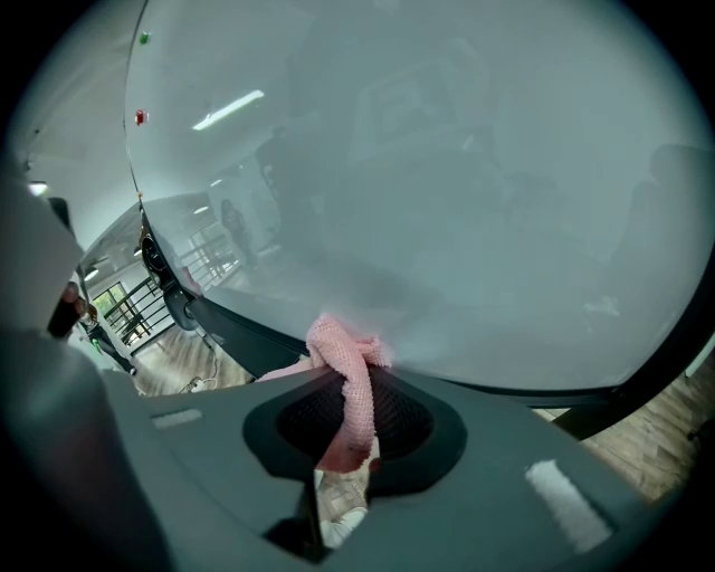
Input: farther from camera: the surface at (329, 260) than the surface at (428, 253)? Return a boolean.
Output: true
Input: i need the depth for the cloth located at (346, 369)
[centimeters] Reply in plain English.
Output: It's 9.5 cm away.
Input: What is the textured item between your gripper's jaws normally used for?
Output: It is a cloth, normally used for wiping and cleaning surfaces.
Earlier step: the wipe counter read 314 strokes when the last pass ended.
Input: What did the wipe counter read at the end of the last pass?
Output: The wipe counter read 314 strokes.
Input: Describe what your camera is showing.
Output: A gripper holds a pink textured cloth against a large, glossy pale surface with a dark lower edge, in a room with a wood-look floor and ceiling lights.
